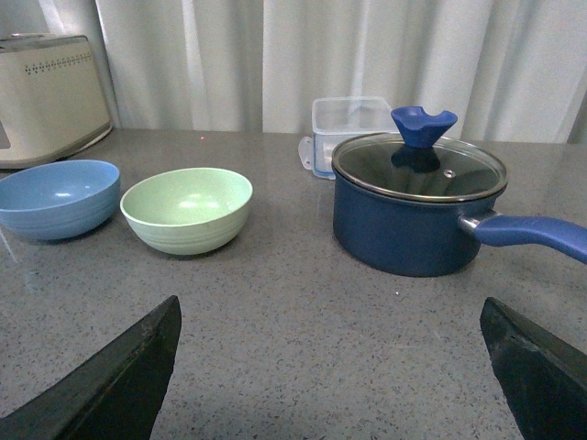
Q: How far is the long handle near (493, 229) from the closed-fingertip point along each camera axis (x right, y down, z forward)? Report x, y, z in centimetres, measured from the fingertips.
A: (14.5, -1.9, 17.8)
